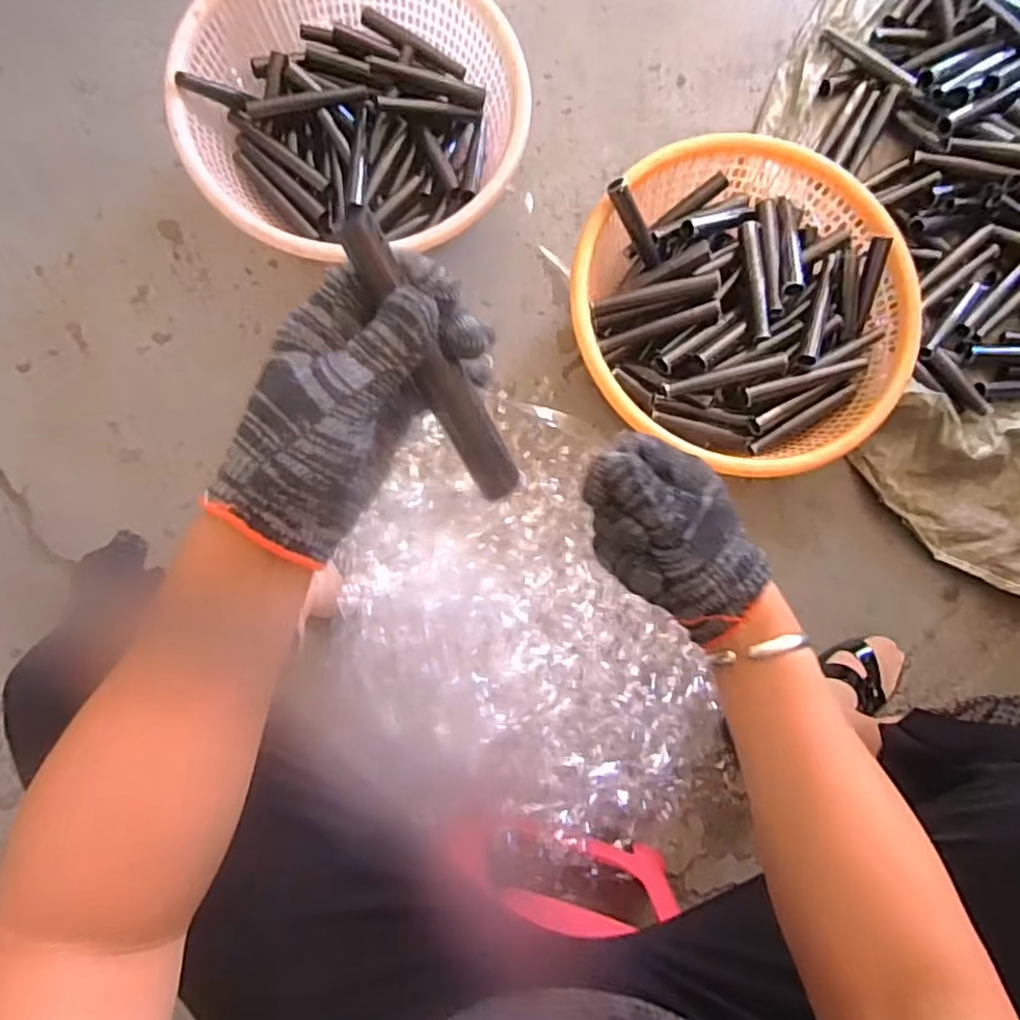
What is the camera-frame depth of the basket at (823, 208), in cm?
80.3
